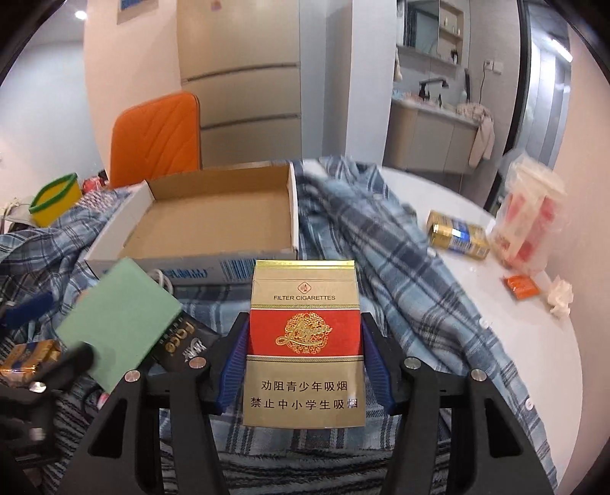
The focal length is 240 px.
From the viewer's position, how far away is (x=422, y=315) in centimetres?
16.2

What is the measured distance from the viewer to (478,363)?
0.12 meters

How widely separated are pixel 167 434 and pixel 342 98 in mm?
1364

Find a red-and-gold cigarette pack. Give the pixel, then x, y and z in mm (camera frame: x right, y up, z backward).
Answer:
[304,305], at (0, -24, -115)

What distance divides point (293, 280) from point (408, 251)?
0.13 meters

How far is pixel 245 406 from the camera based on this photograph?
0.292 feet

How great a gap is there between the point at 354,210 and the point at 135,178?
1.934 ft

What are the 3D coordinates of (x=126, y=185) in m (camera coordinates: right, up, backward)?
(-0.505, 0.201, -0.496)

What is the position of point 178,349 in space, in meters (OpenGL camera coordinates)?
(-0.091, -0.067, -0.142)

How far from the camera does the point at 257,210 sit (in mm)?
300

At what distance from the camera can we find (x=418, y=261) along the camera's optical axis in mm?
194

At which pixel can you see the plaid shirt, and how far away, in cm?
(381, 236), 22.2 cm

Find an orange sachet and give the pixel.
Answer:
(520, 286)

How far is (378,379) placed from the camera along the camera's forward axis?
3.10 inches

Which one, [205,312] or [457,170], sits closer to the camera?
[205,312]

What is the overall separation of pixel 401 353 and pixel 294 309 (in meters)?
0.06

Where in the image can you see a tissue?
(561, 297)

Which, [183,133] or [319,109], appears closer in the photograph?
[183,133]

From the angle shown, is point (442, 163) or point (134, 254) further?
point (442, 163)

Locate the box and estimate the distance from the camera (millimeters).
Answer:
[214,225], 279 millimeters

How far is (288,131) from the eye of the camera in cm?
95.5

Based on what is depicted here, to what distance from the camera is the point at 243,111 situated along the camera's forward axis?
2.787 feet
